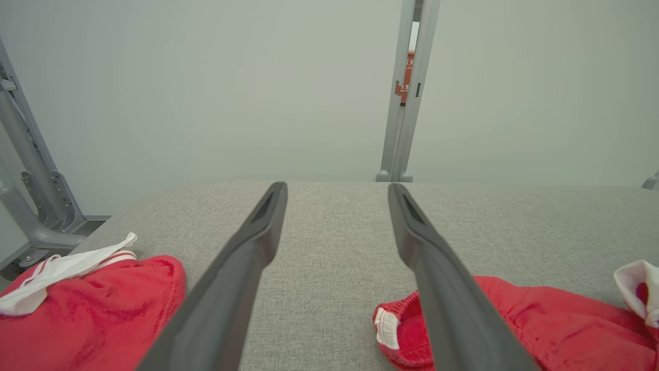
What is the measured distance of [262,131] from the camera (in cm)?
70.2

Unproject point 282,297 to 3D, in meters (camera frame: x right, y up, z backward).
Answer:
(-0.044, -0.113, -0.234)

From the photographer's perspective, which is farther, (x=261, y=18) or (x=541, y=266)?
(x=261, y=18)

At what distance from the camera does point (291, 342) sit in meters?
0.20

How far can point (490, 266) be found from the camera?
0.27 meters

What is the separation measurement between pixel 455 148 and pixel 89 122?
1.03m

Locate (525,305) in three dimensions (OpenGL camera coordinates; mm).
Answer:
(150, -99, -187)

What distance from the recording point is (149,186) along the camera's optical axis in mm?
770

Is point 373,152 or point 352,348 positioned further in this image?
point 373,152

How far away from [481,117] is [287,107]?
0.53 metres

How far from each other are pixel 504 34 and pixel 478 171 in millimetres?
373

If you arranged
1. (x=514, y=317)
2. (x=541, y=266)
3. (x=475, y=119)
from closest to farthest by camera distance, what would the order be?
1. (x=514, y=317)
2. (x=541, y=266)
3. (x=475, y=119)

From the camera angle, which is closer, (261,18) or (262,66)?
(261,18)

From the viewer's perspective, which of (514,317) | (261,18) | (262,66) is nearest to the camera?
(514,317)

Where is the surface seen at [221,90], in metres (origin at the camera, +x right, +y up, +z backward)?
(-0.281, 0.225, -0.648)

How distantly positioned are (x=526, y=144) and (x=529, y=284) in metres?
0.64

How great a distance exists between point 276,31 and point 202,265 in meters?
0.55

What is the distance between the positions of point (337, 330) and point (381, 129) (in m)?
0.58

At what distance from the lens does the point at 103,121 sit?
2.199 ft

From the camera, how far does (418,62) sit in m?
0.62

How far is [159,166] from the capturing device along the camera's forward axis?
2.433 ft

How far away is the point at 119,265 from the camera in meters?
0.23

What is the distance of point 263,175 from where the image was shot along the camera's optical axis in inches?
30.15
